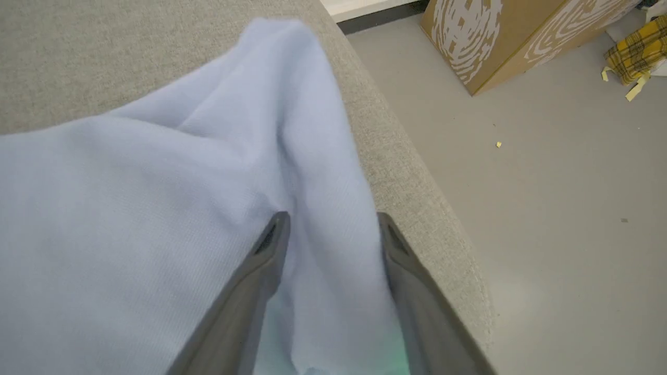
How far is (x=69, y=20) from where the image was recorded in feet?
0.594

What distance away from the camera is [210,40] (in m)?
0.188

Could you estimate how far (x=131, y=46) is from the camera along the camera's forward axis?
17.7 cm

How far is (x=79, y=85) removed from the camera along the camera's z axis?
0.161 metres

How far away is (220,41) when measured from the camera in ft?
0.621

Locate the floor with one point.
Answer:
(547, 209)

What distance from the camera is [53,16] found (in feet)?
0.595

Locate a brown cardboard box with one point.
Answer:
(511, 37)

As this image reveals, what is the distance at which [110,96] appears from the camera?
0.526 feet

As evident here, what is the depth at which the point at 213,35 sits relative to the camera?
0.627ft
